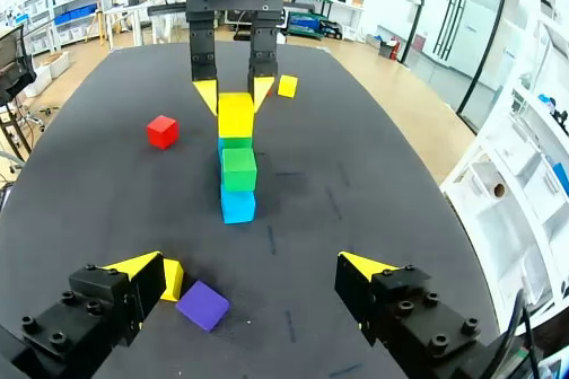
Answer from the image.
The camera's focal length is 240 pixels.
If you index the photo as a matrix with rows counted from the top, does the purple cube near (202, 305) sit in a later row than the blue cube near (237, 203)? Yes
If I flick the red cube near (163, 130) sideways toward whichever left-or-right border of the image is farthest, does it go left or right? Right
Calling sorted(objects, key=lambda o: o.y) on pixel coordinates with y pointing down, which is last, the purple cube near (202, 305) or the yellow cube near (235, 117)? The purple cube
